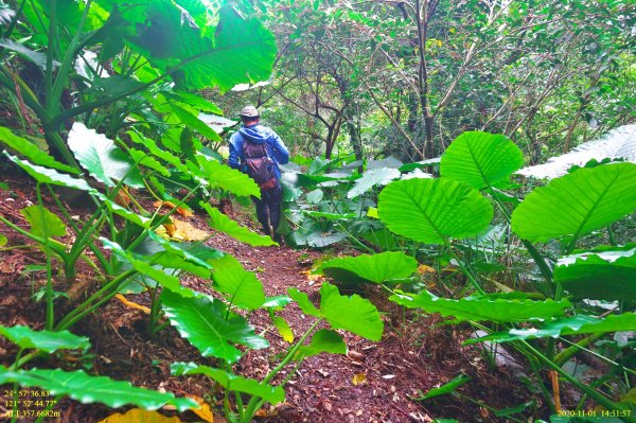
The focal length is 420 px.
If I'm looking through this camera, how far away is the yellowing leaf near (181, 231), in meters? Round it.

3.18

